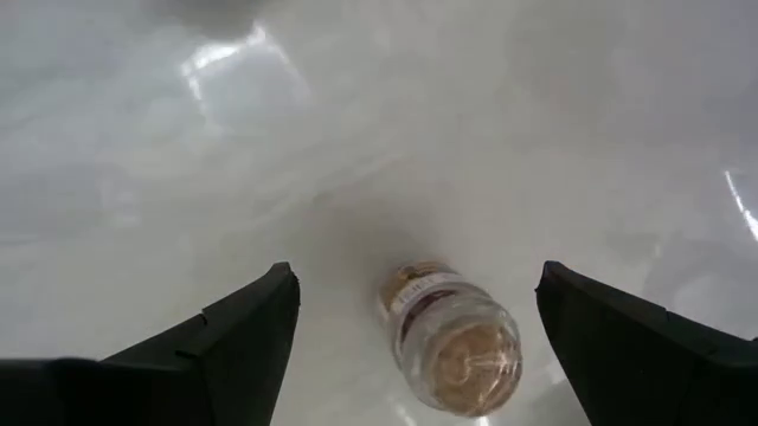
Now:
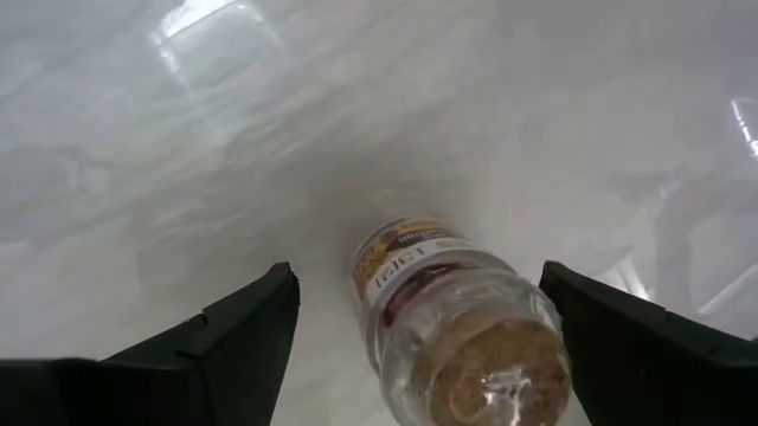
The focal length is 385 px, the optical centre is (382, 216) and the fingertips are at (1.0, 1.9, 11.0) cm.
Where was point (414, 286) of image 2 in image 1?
[424, 303]
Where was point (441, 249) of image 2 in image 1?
[444, 280]
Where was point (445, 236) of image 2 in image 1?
[448, 271]
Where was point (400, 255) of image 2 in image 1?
[417, 282]
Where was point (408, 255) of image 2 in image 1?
[422, 282]
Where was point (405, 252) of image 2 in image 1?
[420, 281]
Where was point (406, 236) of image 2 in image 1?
[421, 270]
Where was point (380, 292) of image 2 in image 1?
[403, 306]
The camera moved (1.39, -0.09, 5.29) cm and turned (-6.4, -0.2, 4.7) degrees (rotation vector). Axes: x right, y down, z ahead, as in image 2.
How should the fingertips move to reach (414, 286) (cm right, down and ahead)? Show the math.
In image 1: (424, 303)
Lens distortion: small
With the camera's turn undone = (424, 303) rotated by (6.4, 0.2, -4.7) degrees = (430, 255)
Parallax in y = 255 − 286 = -31 px
Pixels from centre = 255 − 216 = 39 px
Depth = (focal length × move down − pixels from centre × move ahead) / parallax = (385 × (-0.09) − 39 × 5.29) / (-31) = (-34.65 − 206.31) / (-31) = -240.96 / (-31) = 7.8 cm
Right of the camera = (x − centre x) × depth / focal length = (414 − 382) × 7.8 / 385 = 0.6 cm
Down from the camera = (y − centre y) × depth / focal length = (286 − 216) × 7.8 / 385 = 1.4 cm
From the fingertips = (right, down, depth) − fingertips = (0.6, 1.4, 7.8) − (1.0, 1.9, 11.0) = (-0.4, -0.5, -3.2) cm
Is that point where the fingertips would close? maybe
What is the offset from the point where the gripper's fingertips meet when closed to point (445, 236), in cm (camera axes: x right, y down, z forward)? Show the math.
In image 1: (448, 271)
Lens distortion: small, but there's too little parallax to triangulate reliably
Depth ≈ 9.9 cm
Right of the camera = (x − centre x) × depth / focal length = (445 − 382) × 9.9 / 385 = 1.6 cm
Down from the camera = (y − centre y) × depth / focal length = (236 − 216) × 9.9 / 385 = 0.5 cm
From the fingertips = (right, down, depth) − fingertips = (1.6, 0.5, 9.9) − (1.0, 1.9, 11.0) = (0.6, -1.4, -1.1) cm
Is that point where the fingertips would close? maybe
